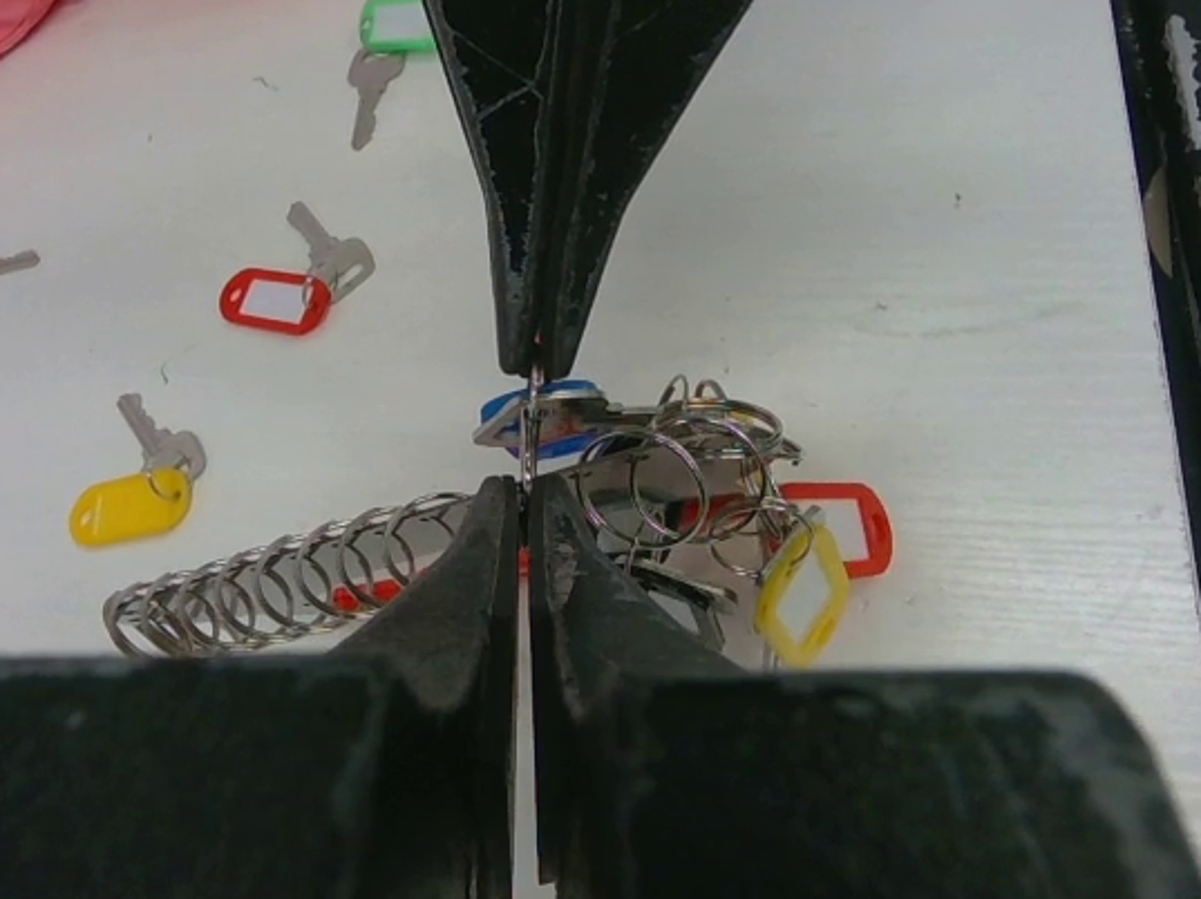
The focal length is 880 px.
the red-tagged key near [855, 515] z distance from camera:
21.1 cm
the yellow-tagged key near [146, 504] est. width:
2.0 cm
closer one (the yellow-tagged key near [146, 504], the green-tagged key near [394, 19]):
the yellow-tagged key
